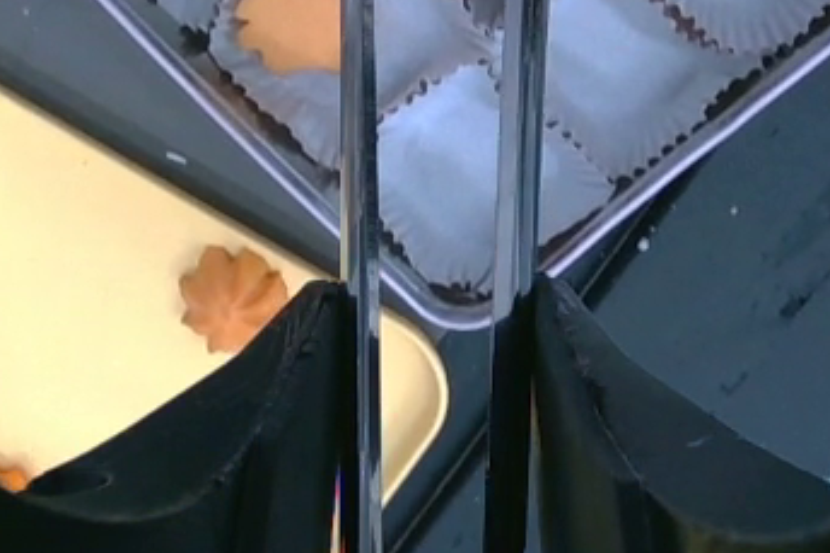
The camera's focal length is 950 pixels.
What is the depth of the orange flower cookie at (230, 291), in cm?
37.2
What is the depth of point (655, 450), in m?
0.077
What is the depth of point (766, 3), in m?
0.284
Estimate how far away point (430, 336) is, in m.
0.354
